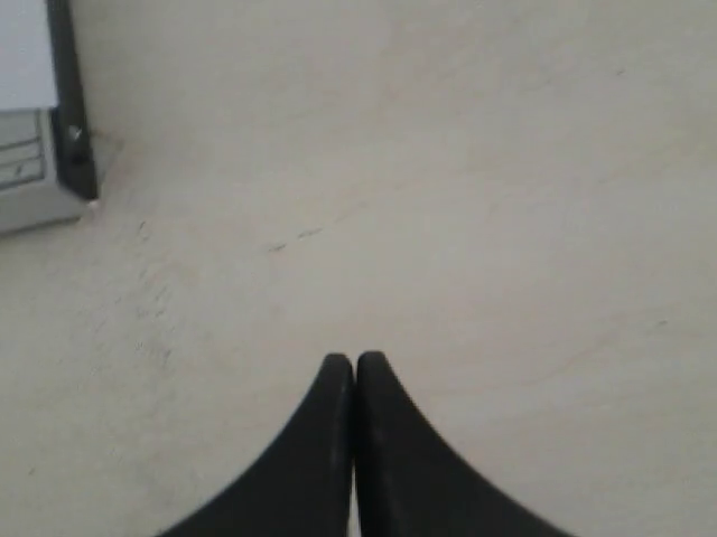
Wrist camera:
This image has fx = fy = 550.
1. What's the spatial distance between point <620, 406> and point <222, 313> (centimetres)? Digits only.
15.7
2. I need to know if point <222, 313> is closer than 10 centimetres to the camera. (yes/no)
No.
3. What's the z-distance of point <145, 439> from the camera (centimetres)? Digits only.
21.3
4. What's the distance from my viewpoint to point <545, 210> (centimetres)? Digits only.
23.2
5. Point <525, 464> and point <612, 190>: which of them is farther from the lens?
point <612, 190>
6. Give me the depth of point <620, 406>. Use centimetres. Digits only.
20.6
